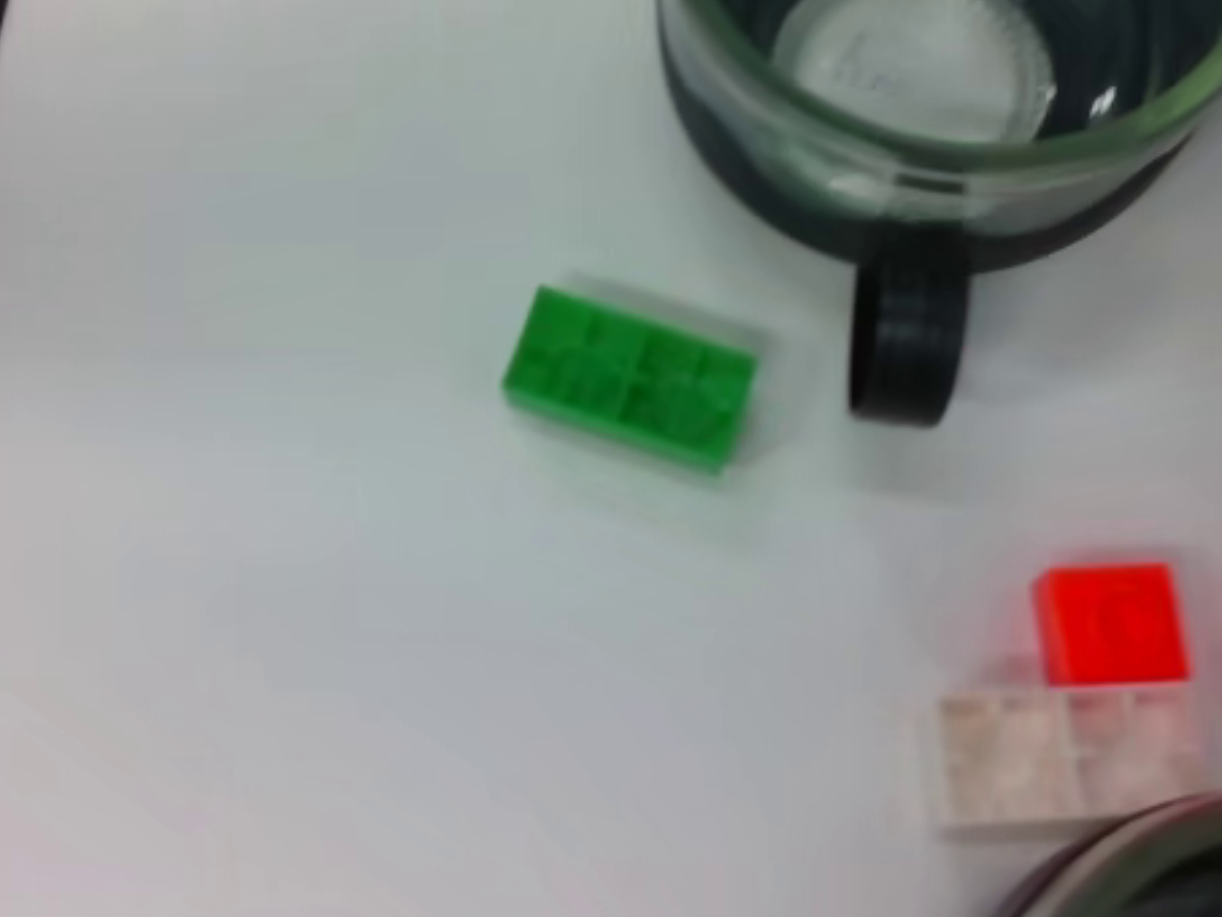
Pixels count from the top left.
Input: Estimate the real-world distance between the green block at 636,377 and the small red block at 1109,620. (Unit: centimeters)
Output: 6.8 centimetres.
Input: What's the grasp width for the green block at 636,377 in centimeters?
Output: 1.7 centimetres.
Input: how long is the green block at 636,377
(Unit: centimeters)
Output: 3.2 centimetres.
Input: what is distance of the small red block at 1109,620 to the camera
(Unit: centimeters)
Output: 20.9 centimetres.
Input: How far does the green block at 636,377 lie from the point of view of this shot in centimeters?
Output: 22.4 centimetres.
